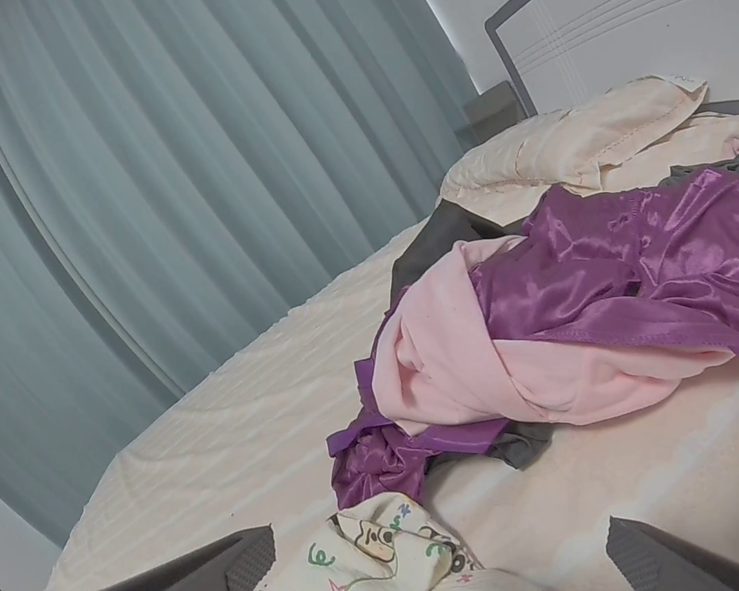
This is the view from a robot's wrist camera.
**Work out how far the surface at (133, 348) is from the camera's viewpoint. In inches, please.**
about 53.9 in

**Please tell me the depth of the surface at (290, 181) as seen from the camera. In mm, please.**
about 1338 mm

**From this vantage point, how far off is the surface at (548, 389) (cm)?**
about 17.2 cm

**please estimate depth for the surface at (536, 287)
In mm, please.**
about 200 mm

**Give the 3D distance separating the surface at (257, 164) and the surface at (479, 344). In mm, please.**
about 1316 mm

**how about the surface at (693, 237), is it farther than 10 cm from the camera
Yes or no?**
yes

